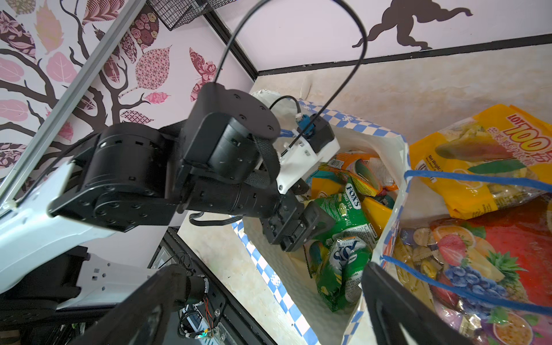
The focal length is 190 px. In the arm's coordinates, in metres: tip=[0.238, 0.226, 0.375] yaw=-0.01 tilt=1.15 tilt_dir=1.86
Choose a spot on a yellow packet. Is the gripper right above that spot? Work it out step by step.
Yellow packet: pixel (497, 144)
Spot straight below the gripper: (357, 291)
Gap right in the image ≈ 0.229 m
Gap up in the image ≈ 0.172 m
Image right, in the arm's axes = (cos(yaw), sin(yaw)) = (cos(-0.01), sin(-0.01)) = (1.000, -0.010)
Image up, in the arm's axes = (-sin(yaw), cos(yaw)) = (0.010, 1.000)
Move = gap right * image right + gap up * image up = 0.229 * (1.000, -0.010) + 0.172 * (0.010, 1.000) = (0.231, 0.170) m
Target = tip + move = (0.238, 0.226) + (0.231, 0.170) = (0.469, 0.396) m
Length of the move = sqrt(0.231^2 + 0.170^2) = 0.287 m
Lined up (within 0.02 m)? 0.287 >= 0.02, so no
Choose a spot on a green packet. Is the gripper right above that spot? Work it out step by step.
Green packet: pixel (340, 205)
Spot straight below the gripper: (357, 291)
Gap right in the image ≈ -0.005 m
Gap up in the image ≈ 0.122 m
Image right, in the arm's axes = (cos(yaw), sin(yaw)) = (cos(-0.01), sin(-0.01)) = (1.000, -0.010)
Image up, in the arm's axes = (-sin(yaw), cos(yaw)) = (0.010, 1.000)
Move = gap right * image right + gap up * image up = -0.005 * (1.000, -0.010) + 0.122 * (0.010, 1.000) = (-0.004, 0.122) m
Target = tip + move = (0.238, 0.226) + (-0.004, 0.122) = (0.234, 0.348) m
Length of the move = sqrt((-0.004)^2 + 0.122^2) = 0.122 m
Lined up (within 0.02 m)? 0.122 >= 0.02, so no
